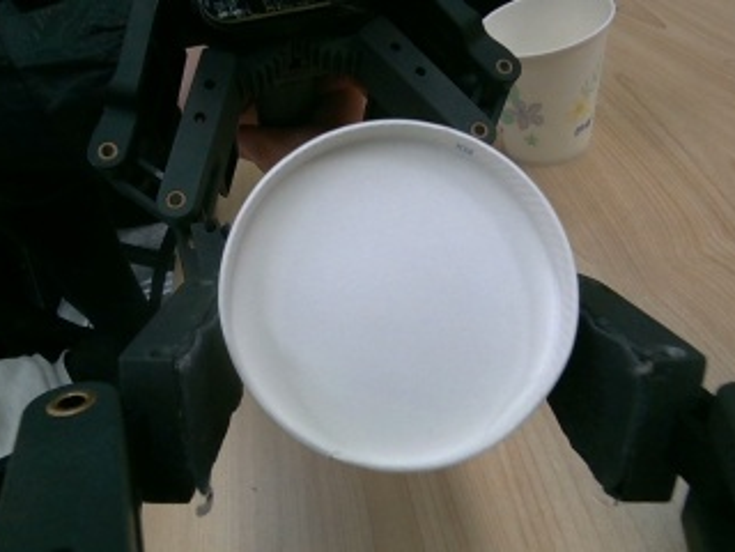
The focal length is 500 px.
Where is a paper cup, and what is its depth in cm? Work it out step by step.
Position in the image: (398, 281)
Endpoints: (273, 171), (521, 420)
Apparent size = sqrt((521 - 273)^2 + (420 - 171)^2) = 351 px
Physical size: about 5.2 cm
Depth = focal length * physical size / apparent size = 500 * 5.2 / 351 = 7.4 cm
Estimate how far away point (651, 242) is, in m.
0.255
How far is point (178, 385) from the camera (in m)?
0.068
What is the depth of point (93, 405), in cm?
6.6
